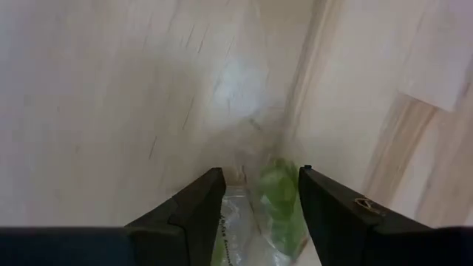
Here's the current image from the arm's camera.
### How far away from the fingertips is the pale green wrapped candy located at <281, 199>?
1.7cm in a straight line.

